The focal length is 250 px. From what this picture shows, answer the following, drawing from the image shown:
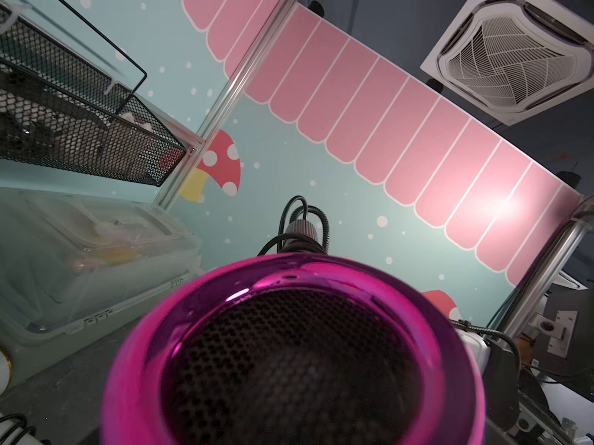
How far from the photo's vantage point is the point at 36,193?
398 millimetres

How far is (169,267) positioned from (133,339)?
1.976 ft

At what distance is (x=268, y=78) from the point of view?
0.752 m

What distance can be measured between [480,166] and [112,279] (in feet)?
3.013

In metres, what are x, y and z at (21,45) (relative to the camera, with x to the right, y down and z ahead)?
(-0.328, -0.197, 0.285)

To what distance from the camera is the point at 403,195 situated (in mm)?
728

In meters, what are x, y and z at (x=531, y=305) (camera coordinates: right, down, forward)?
(0.631, 0.210, 0.686)

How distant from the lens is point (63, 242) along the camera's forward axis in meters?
0.351

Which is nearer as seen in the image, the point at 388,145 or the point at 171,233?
the point at 171,233

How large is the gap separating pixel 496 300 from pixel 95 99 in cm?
103.2

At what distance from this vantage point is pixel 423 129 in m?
0.721

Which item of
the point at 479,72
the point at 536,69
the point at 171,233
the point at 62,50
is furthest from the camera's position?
the point at 479,72

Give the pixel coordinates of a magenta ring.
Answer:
(292,347)

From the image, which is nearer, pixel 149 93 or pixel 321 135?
pixel 149 93

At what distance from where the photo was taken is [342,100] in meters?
0.736

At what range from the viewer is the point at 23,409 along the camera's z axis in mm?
351

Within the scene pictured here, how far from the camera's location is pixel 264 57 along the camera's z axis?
0.749m

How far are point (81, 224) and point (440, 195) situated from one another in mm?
835
